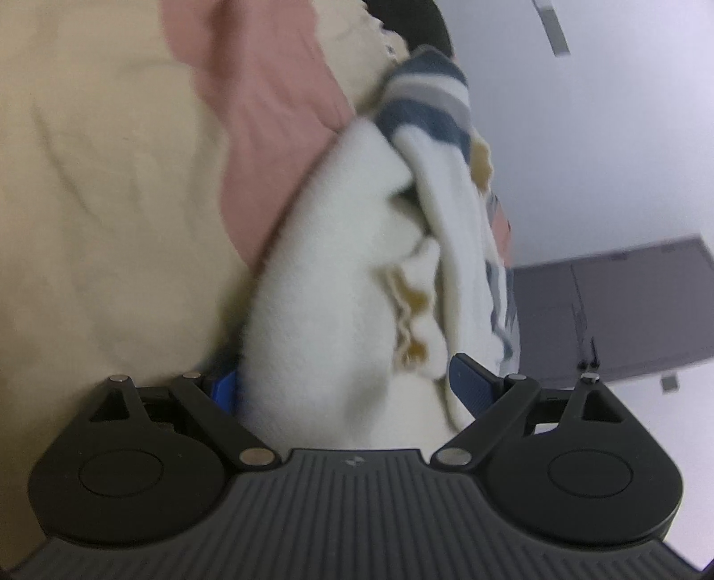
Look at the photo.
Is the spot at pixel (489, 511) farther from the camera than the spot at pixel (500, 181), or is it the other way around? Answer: the spot at pixel (500, 181)
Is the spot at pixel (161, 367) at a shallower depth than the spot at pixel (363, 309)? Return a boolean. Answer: true
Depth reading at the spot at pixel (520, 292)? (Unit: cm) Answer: 196.8 centimetres
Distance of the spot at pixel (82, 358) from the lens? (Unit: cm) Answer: 8.0 centimetres
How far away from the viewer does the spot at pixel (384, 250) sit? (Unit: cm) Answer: 22.0 centimetres
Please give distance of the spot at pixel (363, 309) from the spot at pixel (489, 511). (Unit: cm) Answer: 14.4 centimetres
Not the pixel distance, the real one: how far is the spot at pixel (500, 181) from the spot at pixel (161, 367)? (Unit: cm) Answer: 203.9 centimetres
